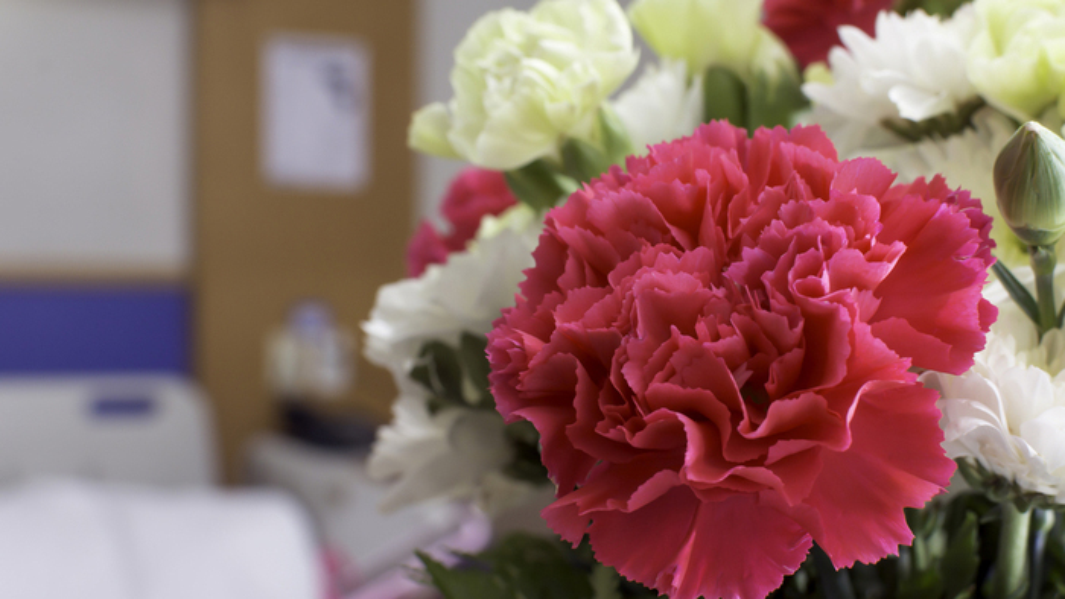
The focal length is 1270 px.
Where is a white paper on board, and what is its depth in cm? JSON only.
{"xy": [315, 113], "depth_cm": 244.4}
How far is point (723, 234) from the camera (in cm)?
34.3
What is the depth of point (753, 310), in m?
0.33
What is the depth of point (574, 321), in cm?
33.4
